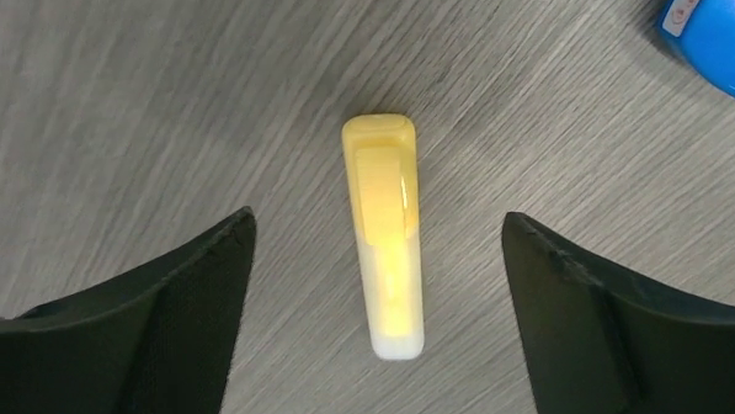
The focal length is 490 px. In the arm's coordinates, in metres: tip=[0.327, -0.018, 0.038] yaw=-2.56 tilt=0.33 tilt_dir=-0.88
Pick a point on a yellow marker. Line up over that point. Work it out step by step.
Yellow marker: at (385, 231)
Where the gripper would land: (385, 196)
Error right in the picture ≈ 0.000 m
Error up in the picture ≈ -0.015 m
Picture right, in the arm's axes = (cos(yaw), sin(yaw)) = (cos(-2.56), sin(-2.56)) = (-0.836, -0.549)
Picture up, in the arm's axes = (-sin(yaw), cos(yaw)) = (0.549, -0.836)
Move = error right * picture right + error up * picture up = 0.000 * (-0.836, -0.549) + (-0.015) * (0.549, -0.836) = (-0.008, 0.013) m
Goal = tip + move = (0.327, -0.018) + (-0.008, 0.013) = (0.319, -0.005) m
Length of the move = sqrt((-0.008)^2 + 0.013^2) = 0.015 m
Lined up before moving (within 0.02 m)? 0.015 < 0.02, so yes
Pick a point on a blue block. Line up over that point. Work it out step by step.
Blue block: at (733, 15)
Where the gripper would land: (385, 196)
Error right in the picture ≈ 0.089 m
Error up in the picture ≈ 0.061 m
Picture right, in the arm's axes = (cos(yaw), sin(yaw)) = (cos(-2.56), sin(-2.56)) = (-0.836, -0.549)
Picture up, in the arm's axes = (-sin(yaw), cos(yaw)) = (0.549, -0.836)
Move = error right * picture right + error up * picture up = 0.089 * (-0.836, -0.549) + 0.061 * (0.549, -0.836) = (-0.041, -0.100) m
Goal = tip + move = (0.327, -0.018) + (-0.041, -0.100) = (0.286, -0.118) m
Length of the move = sqrt((-0.041)^2 + (-0.100)^2) = 0.108 m
Lined up before moving (within 0.02 m)? 0.108 >= 0.02, so no
